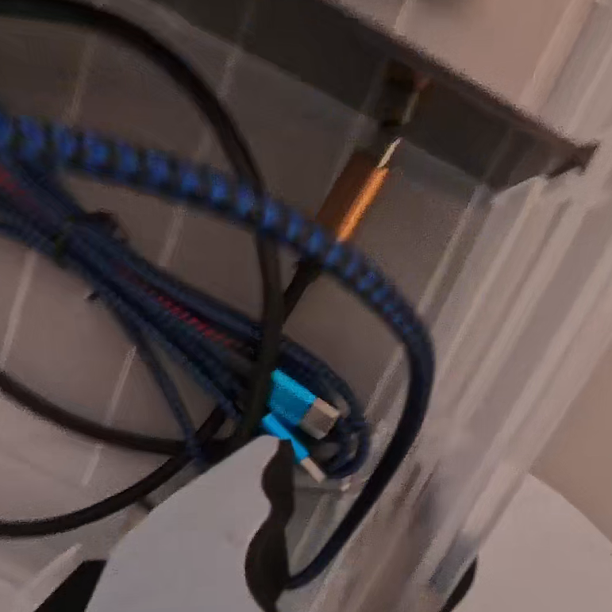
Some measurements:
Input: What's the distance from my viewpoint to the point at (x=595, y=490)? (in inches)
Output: 6.6
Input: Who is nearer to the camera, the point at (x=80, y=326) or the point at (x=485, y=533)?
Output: point at (x=485, y=533)
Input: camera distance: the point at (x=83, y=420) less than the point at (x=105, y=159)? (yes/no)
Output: No
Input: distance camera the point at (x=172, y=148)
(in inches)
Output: 7.5
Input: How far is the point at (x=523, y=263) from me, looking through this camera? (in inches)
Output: 4.6
